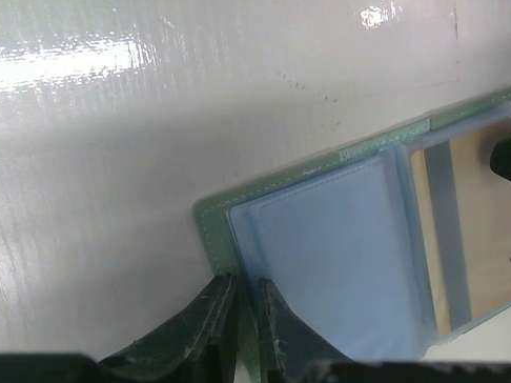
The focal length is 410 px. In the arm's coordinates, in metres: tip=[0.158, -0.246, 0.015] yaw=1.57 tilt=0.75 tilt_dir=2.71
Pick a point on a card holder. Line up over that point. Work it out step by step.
Card holder: pixel (339, 245)
Spot straight below the gripper: (244, 280)
Error right in the image ≈ 0.039 m
Error up in the image ≈ 0.010 m
Image right, in the arm's axes = (cos(yaw), sin(yaw)) = (cos(1.57), sin(1.57)) = (0.001, 1.000)
Image up, in the arm's axes = (-sin(yaw), cos(yaw)) = (-1.000, 0.001)
Move = error right × image right + error up × image up = 0.039 × (0.001, 1.000) + 0.010 × (-1.000, 0.001) = (-0.010, 0.039) m
Goal = tip + move = (0.158, -0.246) + (-0.010, 0.039) = (0.148, -0.207) m
Length of the move = √((-0.010)² + 0.039²) = 0.040 m
Lined up before the move (within 0.02 m)? 0.040 ≥ 0.02, so no
